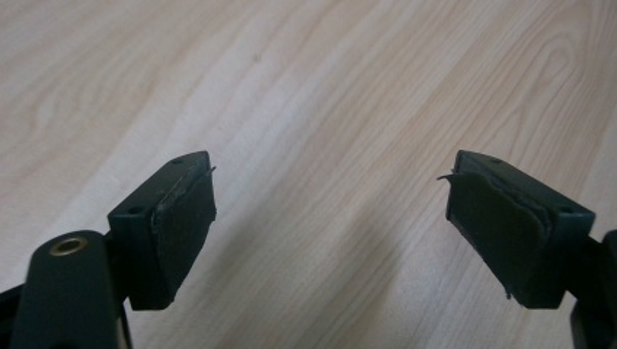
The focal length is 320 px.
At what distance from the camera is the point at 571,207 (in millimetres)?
66

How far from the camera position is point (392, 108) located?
0.15m

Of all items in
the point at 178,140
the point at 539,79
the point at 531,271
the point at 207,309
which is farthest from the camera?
the point at 539,79

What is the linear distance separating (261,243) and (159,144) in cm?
6.0

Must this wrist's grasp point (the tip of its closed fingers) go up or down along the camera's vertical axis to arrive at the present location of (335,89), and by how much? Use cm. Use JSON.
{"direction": "up", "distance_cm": 4.7}

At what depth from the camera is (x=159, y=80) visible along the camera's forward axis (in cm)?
14.2

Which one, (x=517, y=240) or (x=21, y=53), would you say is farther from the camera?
(x=21, y=53)

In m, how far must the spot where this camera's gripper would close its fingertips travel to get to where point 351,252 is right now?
0.03

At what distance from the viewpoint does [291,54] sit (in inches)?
6.13

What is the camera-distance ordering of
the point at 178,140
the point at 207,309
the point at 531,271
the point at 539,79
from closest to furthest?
the point at 531,271 < the point at 207,309 < the point at 178,140 < the point at 539,79

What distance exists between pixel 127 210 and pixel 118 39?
118mm

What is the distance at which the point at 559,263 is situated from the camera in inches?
2.62

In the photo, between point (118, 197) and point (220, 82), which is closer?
point (118, 197)

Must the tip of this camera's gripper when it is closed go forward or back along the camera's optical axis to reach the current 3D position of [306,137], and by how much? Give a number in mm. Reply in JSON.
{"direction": "forward", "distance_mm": 25}

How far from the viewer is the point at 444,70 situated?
0.16 m

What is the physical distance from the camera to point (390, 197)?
0.13 metres

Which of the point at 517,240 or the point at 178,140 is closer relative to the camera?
the point at 517,240

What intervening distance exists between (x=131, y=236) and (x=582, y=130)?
198 mm

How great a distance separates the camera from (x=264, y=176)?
128 millimetres

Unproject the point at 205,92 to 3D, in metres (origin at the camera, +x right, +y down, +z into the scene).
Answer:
(-0.046, -0.037, 0.142)

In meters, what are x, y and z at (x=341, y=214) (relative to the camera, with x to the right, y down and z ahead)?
(0.014, 0.016, 0.125)

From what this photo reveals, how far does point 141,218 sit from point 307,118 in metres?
0.09

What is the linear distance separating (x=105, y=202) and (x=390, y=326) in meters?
0.11

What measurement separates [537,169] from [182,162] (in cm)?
15.1

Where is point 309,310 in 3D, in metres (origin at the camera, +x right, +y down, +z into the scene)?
(0.001, 0.047, 0.109)

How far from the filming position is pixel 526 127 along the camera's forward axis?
152 mm

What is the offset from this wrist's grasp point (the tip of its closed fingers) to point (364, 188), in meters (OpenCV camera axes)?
(0.013, -0.001, 0.018)
